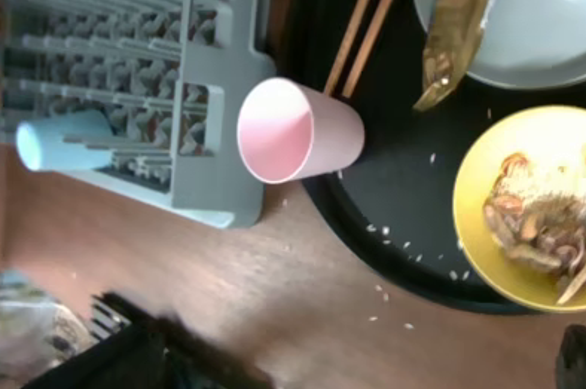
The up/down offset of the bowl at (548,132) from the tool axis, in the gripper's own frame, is 3.6 cm down.
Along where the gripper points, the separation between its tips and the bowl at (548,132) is 22.2 cm.
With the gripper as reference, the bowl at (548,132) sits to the right.
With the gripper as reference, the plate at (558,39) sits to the right.
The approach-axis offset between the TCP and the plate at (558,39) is 25.5 cm.
